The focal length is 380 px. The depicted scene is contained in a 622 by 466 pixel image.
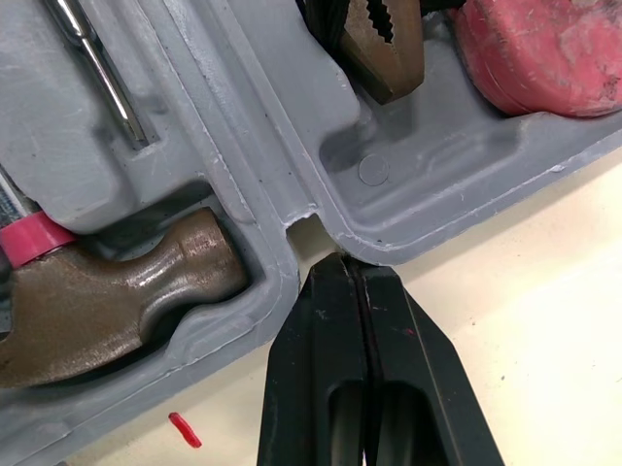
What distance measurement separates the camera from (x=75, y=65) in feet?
0.281

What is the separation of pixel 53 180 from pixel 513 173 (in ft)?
0.350

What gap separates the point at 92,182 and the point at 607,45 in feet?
0.399

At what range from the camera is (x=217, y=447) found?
0.381 ft

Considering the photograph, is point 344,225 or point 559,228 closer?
point 344,225

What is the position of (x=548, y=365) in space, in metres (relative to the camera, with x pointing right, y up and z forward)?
(0.079, -0.044, 0.127)

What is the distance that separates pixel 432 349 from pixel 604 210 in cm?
9.8

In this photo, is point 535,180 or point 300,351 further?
point 535,180

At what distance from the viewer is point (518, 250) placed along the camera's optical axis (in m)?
0.122

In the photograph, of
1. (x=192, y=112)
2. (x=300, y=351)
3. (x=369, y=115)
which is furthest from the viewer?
(x=369, y=115)

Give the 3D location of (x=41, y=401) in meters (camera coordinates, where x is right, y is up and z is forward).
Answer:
(-0.066, -0.040, 0.091)

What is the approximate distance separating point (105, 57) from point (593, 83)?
0.113 metres

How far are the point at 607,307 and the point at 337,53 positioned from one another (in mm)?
120

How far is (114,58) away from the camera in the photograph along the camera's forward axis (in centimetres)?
8.4

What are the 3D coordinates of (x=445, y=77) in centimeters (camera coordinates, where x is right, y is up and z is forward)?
(3.7, 4.5, 10.7)

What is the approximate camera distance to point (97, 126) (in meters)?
0.087

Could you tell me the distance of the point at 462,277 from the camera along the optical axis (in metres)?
0.121

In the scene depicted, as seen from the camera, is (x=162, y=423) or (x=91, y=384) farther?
(x=162, y=423)

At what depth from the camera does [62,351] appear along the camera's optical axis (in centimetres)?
8.8

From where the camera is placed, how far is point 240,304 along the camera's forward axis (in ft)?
0.293

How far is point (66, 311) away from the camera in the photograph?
8.8cm

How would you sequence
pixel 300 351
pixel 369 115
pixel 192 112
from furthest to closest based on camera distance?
pixel 369 115 → pixel 192 112 → pixel 300 351

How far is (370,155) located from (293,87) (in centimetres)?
3.0
